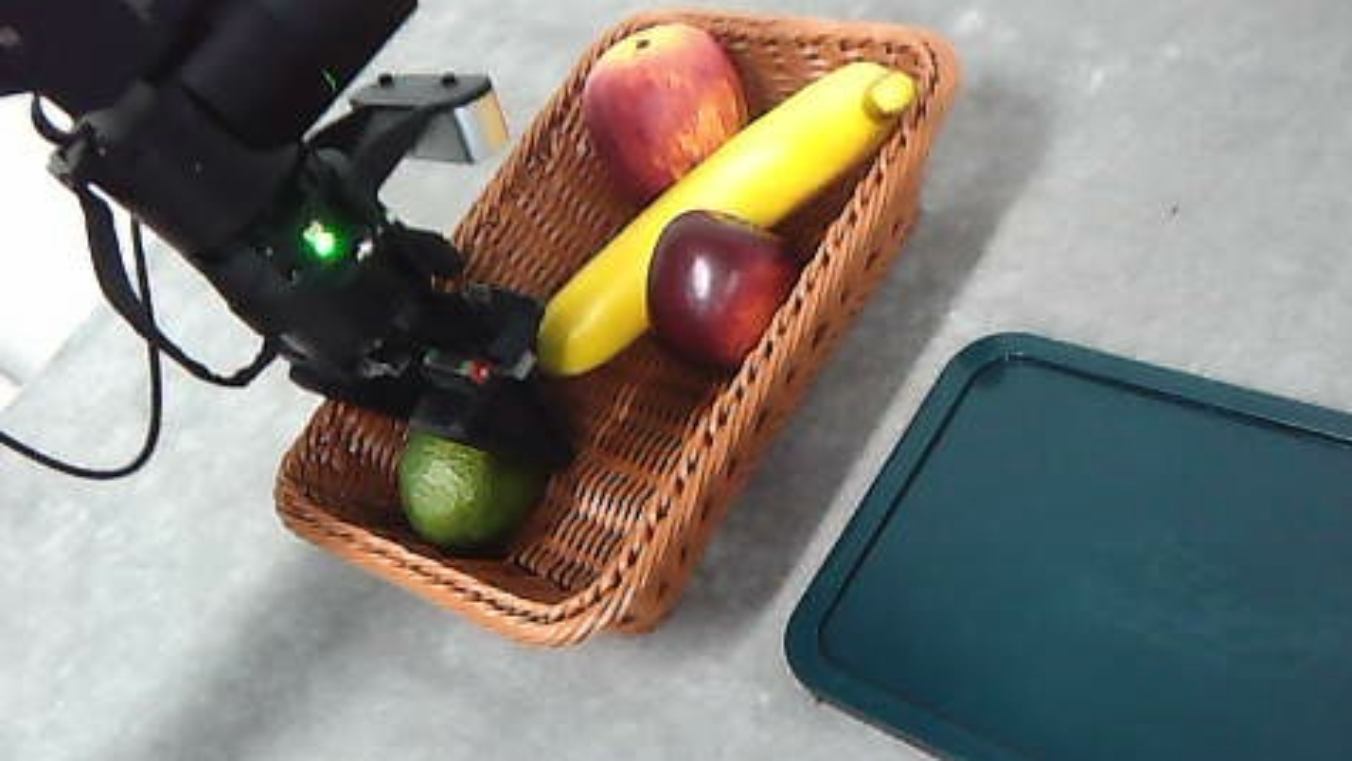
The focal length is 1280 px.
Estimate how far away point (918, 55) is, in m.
0.497
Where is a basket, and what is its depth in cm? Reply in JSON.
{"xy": [634, 555], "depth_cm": 43.9}
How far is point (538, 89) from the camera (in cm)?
71.3
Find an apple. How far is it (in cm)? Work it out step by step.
Position in the image: (660, 95)
Edges: (596, 149), (726, 52)
Size in the image = √((726 - 596)² + (149 - 52)²) = 162 px
True size ≈ 7.0 cm
Depth = focal length · true size / size in the image = 1280 · 7.0 / 162 = 55.3 cm
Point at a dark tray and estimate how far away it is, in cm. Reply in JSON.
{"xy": [1140, 592], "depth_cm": 42.4}
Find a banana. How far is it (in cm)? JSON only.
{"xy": [830, 123], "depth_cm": 50.2}
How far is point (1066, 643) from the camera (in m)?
0.425
